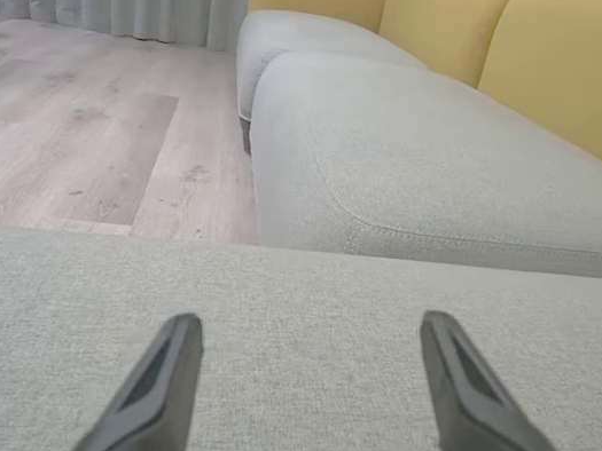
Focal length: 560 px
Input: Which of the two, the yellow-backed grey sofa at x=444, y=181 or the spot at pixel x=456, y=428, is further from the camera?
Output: the yellow-backed grey sofa at x=444, y=181
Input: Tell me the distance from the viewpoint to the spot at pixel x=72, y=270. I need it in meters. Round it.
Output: 0.33 m
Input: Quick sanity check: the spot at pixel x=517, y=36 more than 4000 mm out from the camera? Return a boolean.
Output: false
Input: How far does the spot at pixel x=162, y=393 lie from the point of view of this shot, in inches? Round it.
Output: 3 in
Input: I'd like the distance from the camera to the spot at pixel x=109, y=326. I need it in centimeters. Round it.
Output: 27 cm
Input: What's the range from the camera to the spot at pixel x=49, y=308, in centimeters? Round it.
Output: 28 cm
